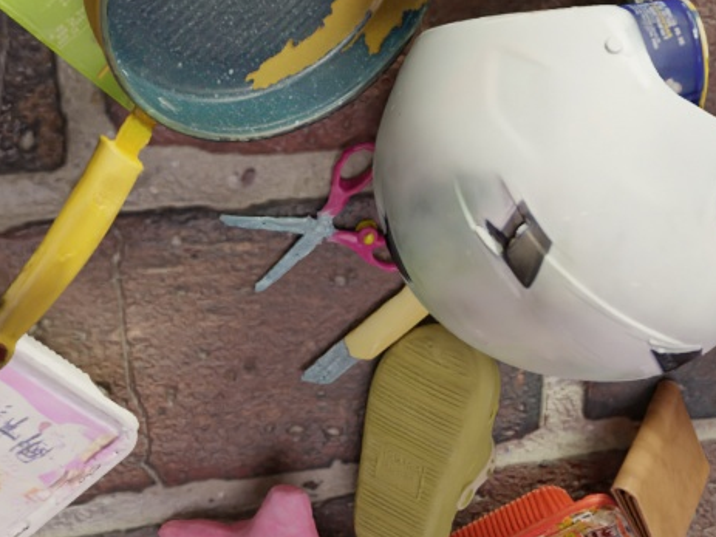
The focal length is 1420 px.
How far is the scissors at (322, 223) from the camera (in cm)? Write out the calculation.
Edges: (220, 218), (367, 190)
True span across the view: about 9.4 cm
Apparent span = sqrt((367 - 220)^2 + (218 - 190)^2) = 150 px
Distance = focal length * true span / apparent span = 1420 * 9.4 / 150 = 89.0 cm
